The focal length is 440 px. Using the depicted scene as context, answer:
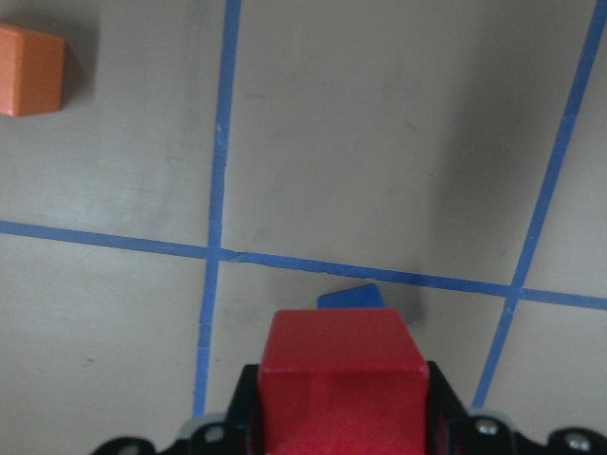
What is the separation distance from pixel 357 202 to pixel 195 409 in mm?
228

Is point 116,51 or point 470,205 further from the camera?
point 470,205

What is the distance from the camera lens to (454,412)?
11.9 cm

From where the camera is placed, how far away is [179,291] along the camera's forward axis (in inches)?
13.66

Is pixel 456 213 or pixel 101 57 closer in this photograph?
pixel 101 57

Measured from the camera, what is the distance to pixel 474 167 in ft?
1.034

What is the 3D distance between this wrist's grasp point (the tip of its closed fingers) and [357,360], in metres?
0.034

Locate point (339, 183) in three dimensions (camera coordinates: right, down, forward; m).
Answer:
(0.024, -0.032, 0.320)

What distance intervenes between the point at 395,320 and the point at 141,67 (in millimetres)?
242

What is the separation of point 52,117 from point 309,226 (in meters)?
0.196

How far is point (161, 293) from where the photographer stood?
1.140ft

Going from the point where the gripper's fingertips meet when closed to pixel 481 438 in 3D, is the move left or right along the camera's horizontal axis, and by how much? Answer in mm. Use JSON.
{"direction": "right", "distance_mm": 30}

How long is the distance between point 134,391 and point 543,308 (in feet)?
1.133

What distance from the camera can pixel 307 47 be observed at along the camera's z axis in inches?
11.46

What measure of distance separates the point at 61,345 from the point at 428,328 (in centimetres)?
30.1

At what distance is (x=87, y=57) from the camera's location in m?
0.293

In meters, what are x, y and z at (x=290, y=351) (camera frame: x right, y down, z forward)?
(-0.005, 0.039, 0.138)

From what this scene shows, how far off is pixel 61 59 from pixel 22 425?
31.7cm

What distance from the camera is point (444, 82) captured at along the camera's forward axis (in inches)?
11.72

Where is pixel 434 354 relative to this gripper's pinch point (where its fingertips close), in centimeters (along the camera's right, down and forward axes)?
(9.5, 4.8, 20.4)

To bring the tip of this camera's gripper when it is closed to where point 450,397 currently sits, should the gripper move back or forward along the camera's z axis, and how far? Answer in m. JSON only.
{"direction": "back", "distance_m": 0.033}

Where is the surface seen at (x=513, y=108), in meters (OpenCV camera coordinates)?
(0.143, -0.082, 0.303)

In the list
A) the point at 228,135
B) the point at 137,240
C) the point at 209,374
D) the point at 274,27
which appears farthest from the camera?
the point at 209,374

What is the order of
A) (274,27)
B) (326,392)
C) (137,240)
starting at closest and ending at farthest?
(326,392)
(274,27)
(137,240)

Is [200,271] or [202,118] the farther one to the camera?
[200,271]

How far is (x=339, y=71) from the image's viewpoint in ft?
0.971

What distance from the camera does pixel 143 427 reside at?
1.274 ft
